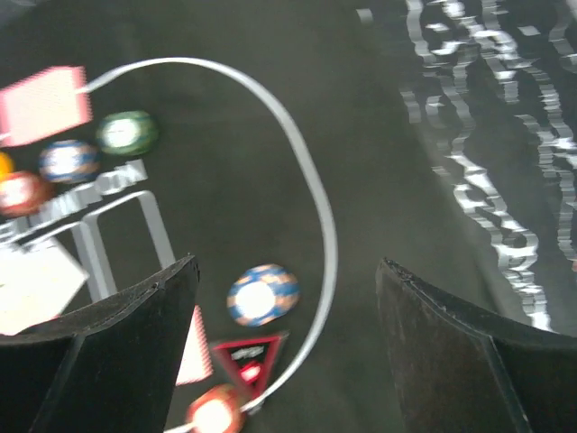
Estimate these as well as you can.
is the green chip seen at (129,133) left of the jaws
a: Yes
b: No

a: Yes

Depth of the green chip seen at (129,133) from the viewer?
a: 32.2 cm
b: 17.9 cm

a: 32.2 cm

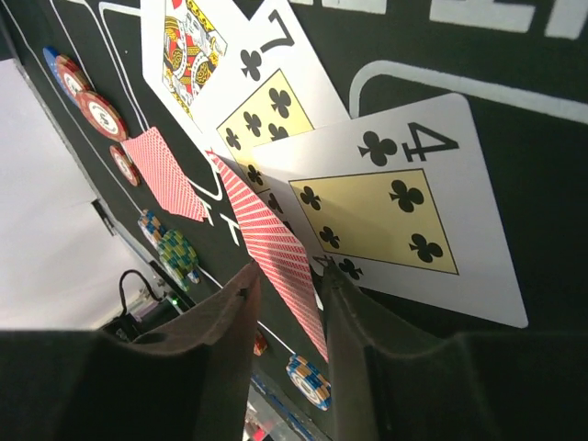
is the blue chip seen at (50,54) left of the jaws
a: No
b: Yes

b: Yes

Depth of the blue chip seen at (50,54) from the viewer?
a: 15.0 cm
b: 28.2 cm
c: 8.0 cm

b: 28.2 cm

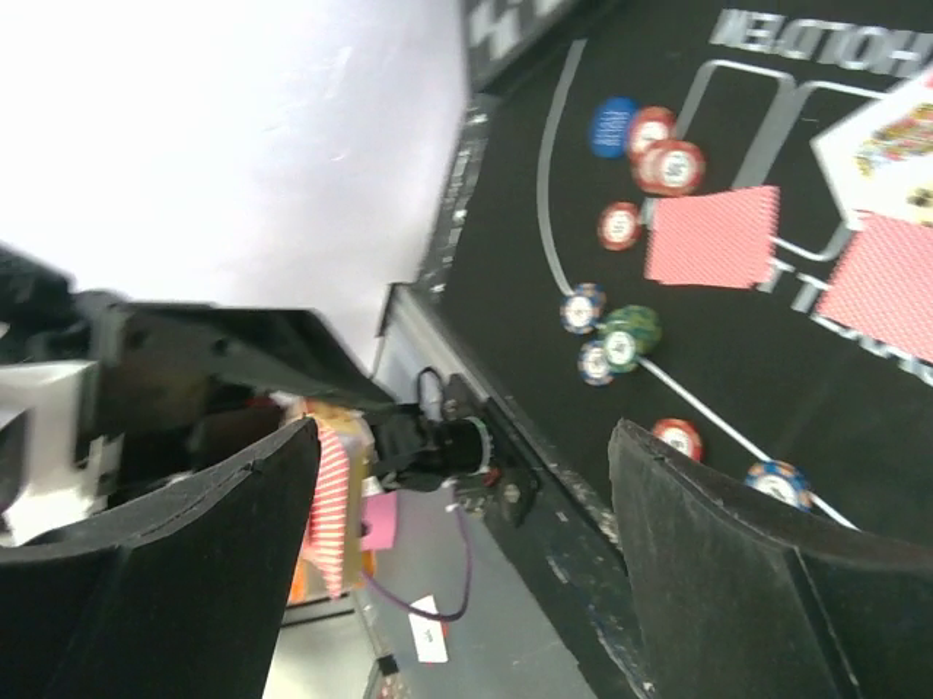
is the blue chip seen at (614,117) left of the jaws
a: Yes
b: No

b: No

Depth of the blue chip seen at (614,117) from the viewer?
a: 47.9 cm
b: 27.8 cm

a: 47.9 cm

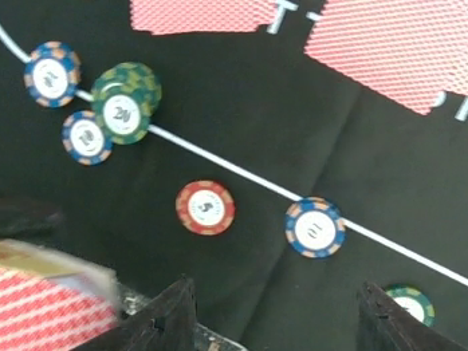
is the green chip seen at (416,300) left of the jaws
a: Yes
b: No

b: No

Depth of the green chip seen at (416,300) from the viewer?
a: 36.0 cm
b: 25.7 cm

a: 36.0 cm

